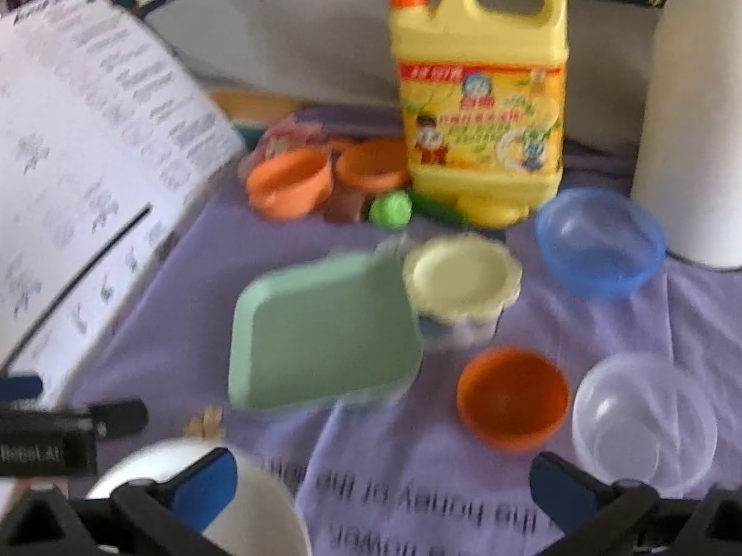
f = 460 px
- required jaw opening for the scalloped cream plate at <458, 279>: 9.4 centimetres.
- line length the blue bowl at <601, 243> to the scalloped cream plate at <458, 279>: 14.0 centimetres.
- depth to the scalloped cream plate at <458, 279>: 36.5 centimetres.
- the blue bowl at <601, 243> depth (from camera): 36.7 centimetres.
